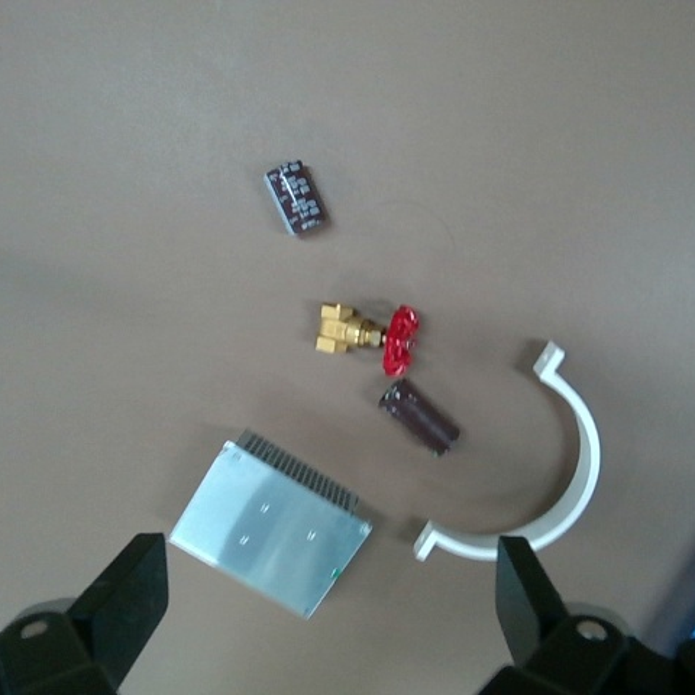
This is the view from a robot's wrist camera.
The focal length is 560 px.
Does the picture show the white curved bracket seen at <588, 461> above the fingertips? yes
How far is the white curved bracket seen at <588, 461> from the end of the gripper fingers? 32.2 centimeters
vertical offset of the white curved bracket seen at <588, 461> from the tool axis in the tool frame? 4.3 centimeters down
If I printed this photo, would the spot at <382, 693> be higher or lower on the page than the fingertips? lower
